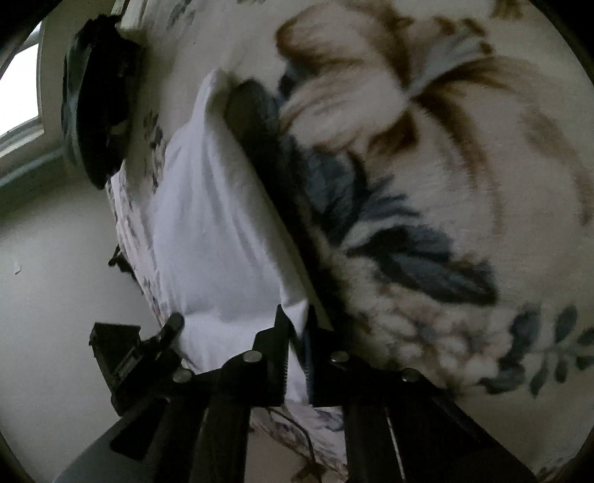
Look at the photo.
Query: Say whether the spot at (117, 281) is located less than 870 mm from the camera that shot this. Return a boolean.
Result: False
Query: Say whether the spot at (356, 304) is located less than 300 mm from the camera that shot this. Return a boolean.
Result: True
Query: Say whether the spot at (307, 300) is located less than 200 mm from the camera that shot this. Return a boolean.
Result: True
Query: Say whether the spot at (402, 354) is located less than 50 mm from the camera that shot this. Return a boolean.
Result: False
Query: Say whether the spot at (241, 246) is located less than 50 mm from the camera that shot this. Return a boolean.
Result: False
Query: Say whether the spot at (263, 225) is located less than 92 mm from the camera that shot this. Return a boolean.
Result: False
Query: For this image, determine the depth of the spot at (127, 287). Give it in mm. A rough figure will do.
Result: 1591 mm
